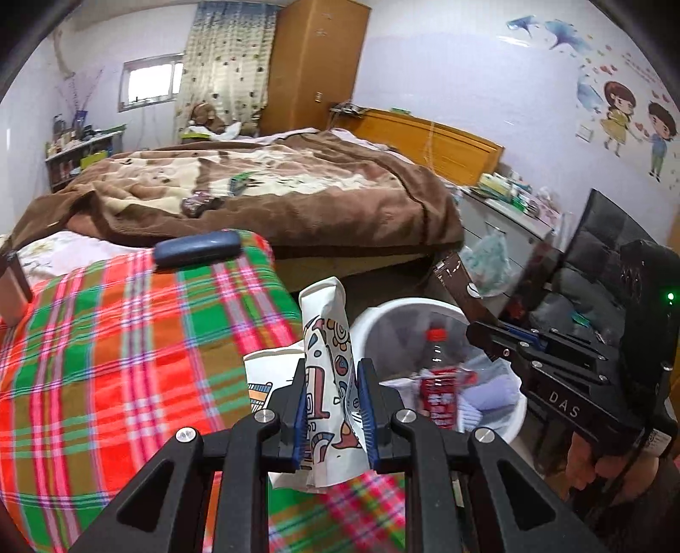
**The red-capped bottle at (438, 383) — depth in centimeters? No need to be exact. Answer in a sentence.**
Along the camera's viewing axis, the red-capped bottle at (438, 383) is 27cm out.

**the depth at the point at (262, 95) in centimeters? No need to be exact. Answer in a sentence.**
By my estimate, the point at (262, 95) is 190cm from the camera.

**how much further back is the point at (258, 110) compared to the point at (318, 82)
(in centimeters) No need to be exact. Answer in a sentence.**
Behind the point at (318, 82), at a greater camera distance, sits the point at (258, 110), by 45cm.

